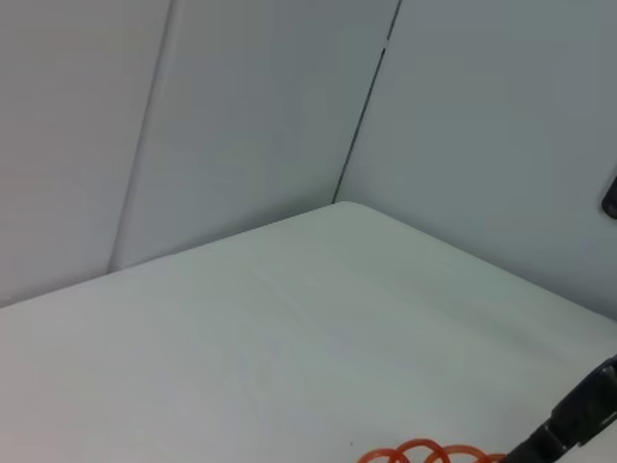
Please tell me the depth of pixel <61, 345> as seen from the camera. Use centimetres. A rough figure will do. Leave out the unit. 52
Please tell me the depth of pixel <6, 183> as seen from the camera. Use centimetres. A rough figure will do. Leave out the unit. 50
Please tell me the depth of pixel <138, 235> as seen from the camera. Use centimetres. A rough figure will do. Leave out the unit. 65
